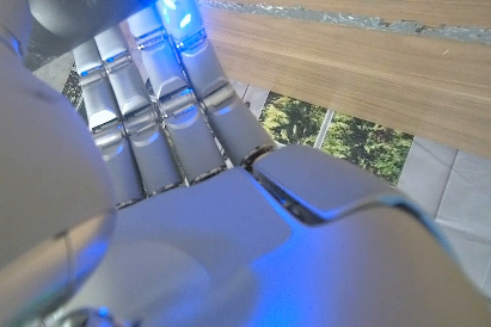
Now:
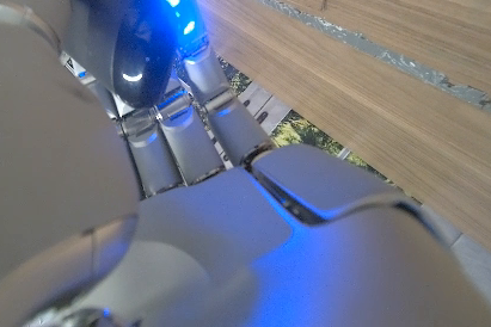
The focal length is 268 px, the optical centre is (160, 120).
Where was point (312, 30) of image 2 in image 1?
[259, 17]
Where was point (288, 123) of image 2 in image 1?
[271, 105]
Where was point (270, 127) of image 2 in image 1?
[256, 113]
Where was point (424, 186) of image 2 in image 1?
[409, 119]
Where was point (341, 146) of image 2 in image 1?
[324, 109]
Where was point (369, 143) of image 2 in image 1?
[347, 98]
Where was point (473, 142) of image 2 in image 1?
[428, 66]
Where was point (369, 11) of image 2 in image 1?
out of view
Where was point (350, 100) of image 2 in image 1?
[315, 66]
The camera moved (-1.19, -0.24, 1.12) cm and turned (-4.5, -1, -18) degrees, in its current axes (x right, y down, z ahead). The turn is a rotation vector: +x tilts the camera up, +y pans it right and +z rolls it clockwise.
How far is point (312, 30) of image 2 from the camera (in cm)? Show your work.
In image 1: (259, 17)
Lens distortion: small, but non-square pixels can throw off triangulation
Depth by eye ≈ 29.5 cm
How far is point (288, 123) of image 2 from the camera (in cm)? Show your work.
In image 1: (271, 105)
Lens distortion: small
With the camera's turn undone = (271, 105) rotated by (4.5, 1, 18) degrees = (279, 120)
Shift in x = 279 − 288 = -9 px, too small to triangulate
Depth by eye ≈ 50.7 cm
